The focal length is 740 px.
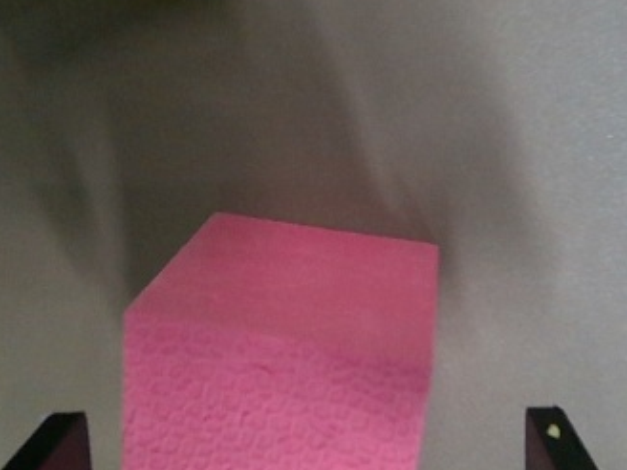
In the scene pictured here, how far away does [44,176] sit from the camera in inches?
7.98

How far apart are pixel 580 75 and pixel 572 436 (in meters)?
0.082

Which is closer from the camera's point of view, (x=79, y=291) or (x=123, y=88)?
(x=123, y=88)

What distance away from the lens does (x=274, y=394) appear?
144mm

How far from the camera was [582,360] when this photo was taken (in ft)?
0.629

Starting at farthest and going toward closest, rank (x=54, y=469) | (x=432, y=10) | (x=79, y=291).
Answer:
(x=79, y=291)
(x=432, y=10)
(x=54, y=469)

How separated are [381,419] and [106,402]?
0.109m

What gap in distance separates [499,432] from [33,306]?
0.134m

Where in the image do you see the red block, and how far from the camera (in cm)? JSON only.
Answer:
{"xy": [280, 405], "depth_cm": 14.4}

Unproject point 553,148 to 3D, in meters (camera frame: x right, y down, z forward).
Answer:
(0.058, -0.021, 0.175)

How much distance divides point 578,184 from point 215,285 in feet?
0.295

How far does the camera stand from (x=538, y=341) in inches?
7.57

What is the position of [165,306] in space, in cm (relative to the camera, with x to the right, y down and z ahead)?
(-2.8, 1.3, 14.8)

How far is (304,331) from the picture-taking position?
14.3 centimetres

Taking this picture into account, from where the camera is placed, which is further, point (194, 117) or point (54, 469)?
point (194, 117)

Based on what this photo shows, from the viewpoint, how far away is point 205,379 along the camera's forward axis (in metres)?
0.145

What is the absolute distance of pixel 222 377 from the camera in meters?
0.144

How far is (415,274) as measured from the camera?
17.2 centimetres
